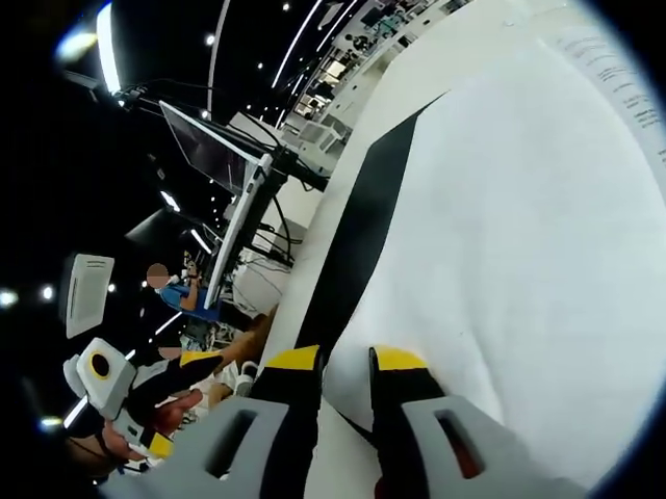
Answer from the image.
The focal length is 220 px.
The surface at (x=451, y=274) and the surface at (x=256, y=102): distance, in metres?
=> 5.781
Estimate how far from the lens the surface at (x=210, y=414) is. Answer in metres.
=> 0.045
Looking at this photo, what's the depth of the surface at (x=256, y=102), in metres?
=> 4.055
the depth at the surface at (x=348, y=220), in metres?
=> 0.258
From the viewpoint of this shot, is the surface at (x=451, y=274) under 0.057 m away? Yes or no?
=> No.
Is it the case that the surface at (x=500, y=177) is closer to the camera than the surface at (x=281, y=151)? Yes or no?
=> Yes.
